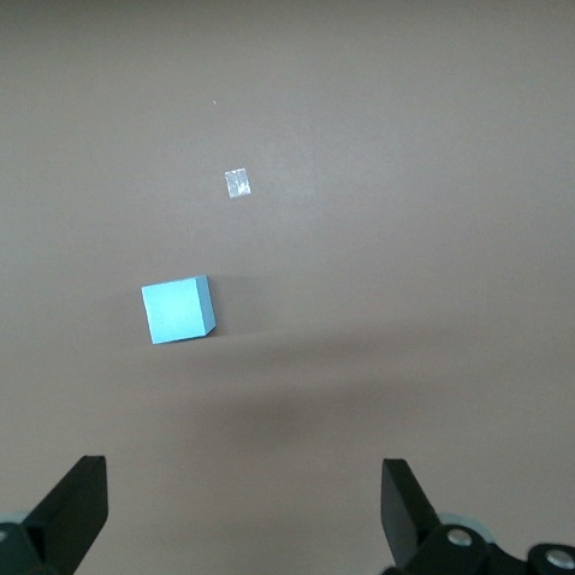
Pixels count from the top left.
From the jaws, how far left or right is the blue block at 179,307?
left by 3.5 inches
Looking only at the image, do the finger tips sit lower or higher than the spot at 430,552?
higher
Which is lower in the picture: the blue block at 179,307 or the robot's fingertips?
the robot's fingertips
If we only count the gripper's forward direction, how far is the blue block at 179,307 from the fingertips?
approximately 12.6 inches
